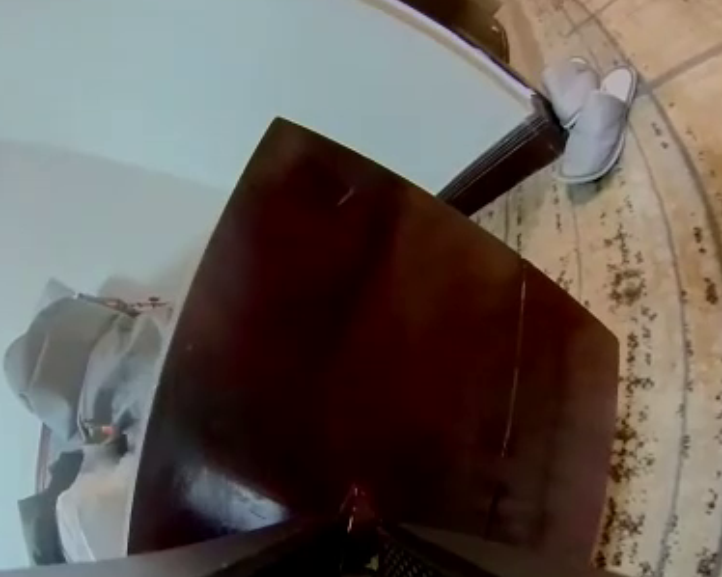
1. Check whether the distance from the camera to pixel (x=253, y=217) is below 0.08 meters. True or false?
False
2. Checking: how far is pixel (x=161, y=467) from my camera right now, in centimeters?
9.3 centimeters
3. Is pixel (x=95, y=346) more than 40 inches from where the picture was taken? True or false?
False
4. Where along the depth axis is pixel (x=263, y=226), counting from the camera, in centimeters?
14.0 centimeters
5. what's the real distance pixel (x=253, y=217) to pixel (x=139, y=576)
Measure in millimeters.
143 millimeters
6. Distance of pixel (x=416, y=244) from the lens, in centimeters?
15.5 centimeters
